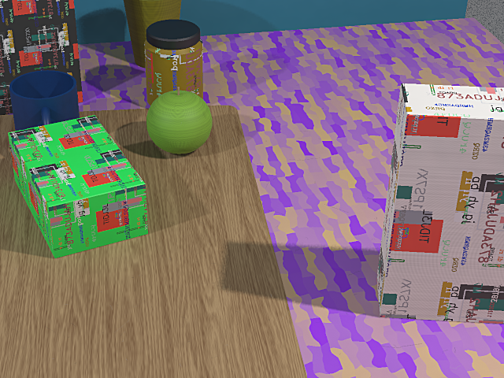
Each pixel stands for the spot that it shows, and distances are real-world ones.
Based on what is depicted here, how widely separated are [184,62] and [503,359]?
0.570 m

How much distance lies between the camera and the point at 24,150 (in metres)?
0.986

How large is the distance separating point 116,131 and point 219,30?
401 mm

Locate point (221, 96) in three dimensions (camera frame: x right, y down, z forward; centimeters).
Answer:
(-4.3, -13.1, 125.1)

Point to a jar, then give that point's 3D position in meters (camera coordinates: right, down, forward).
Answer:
(173,58), at (-0.102, -0.170, 1.153)

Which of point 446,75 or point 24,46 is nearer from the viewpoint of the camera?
point 24,46

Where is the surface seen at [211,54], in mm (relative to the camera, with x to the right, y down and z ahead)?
(-63, -208, 1369)

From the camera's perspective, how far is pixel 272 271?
920 mm

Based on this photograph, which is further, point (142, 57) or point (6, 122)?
point (142, 57)

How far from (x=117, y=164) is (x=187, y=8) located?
563mm

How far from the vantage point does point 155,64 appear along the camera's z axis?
3.823ft

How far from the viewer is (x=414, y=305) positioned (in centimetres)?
85.2

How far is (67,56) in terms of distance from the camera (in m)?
1.182

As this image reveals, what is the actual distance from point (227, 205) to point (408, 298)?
0.861 feet

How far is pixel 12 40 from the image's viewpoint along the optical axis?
1.142 metres

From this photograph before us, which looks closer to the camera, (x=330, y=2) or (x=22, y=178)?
(x=22, y=178)

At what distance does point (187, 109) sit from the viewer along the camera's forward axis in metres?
1.070

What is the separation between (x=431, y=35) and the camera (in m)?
1.449
